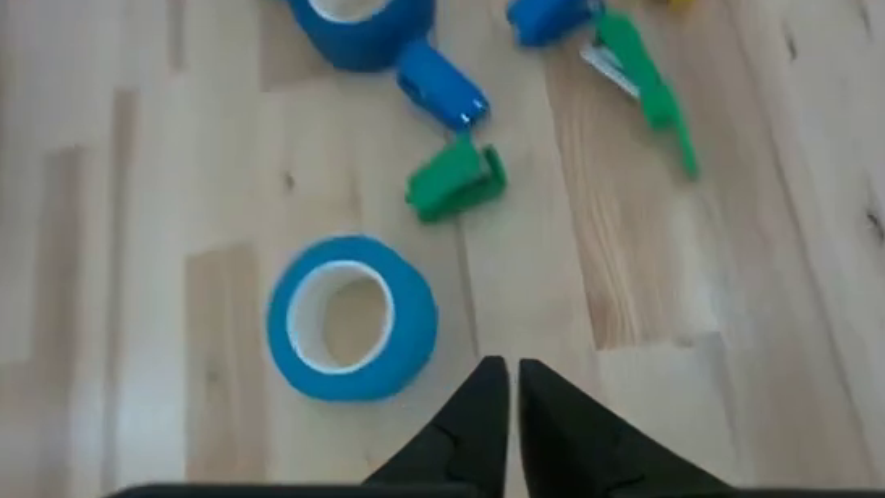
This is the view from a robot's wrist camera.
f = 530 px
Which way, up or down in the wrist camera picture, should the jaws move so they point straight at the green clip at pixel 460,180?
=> up
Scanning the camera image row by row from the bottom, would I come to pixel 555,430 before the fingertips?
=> yes
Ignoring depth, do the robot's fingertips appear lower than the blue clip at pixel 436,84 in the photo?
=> yes
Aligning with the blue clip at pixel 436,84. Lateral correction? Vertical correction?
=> left by 0.02m, up by 0.06m
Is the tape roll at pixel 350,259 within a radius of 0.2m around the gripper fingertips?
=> yes
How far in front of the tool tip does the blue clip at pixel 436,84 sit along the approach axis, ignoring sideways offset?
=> 0.13m
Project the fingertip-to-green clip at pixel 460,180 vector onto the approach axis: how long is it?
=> 0.11m
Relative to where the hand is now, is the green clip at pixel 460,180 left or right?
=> left
